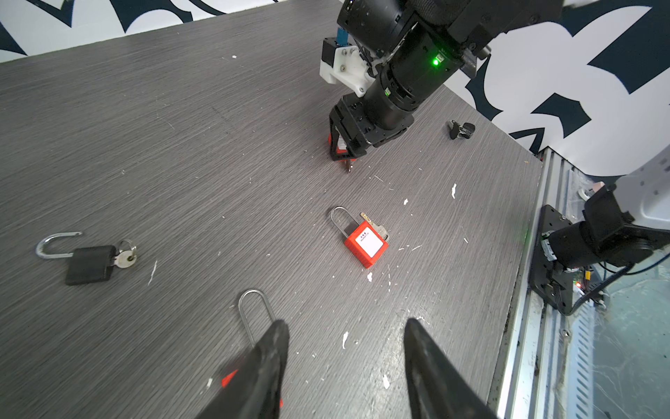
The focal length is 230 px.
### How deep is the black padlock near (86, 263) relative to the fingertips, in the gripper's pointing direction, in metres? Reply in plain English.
The black padlock near (86, 263) lies ahead of the gripper tips, along the gripper axis, by 0.113 metres.

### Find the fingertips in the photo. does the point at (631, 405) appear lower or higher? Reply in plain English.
The point at (631, 405) is lower in the photo.

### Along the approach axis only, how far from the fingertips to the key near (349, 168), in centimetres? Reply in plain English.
The approach-axis offset between the TCP and the key near (349, 168) is 29.9 centimetres.

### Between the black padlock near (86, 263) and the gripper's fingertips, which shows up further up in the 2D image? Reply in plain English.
The black padlock near (86, 263) is further up in the 2D image.

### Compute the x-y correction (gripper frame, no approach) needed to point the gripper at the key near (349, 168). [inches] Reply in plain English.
In the tool frame, pointing the fingers straight at the key near (349, 168) calls for a shift of 0.5 inches right and 1.5 inches down.

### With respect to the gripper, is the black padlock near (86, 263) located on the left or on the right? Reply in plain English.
With the gripper as reference, the black padlock near (86, 263) sits to the left.

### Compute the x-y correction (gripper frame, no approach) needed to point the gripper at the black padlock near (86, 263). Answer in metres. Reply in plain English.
To line the gripper up with the black padlock near (86, 263) in its own frame, it should move 0.240 metres left and 0.060 metres down.

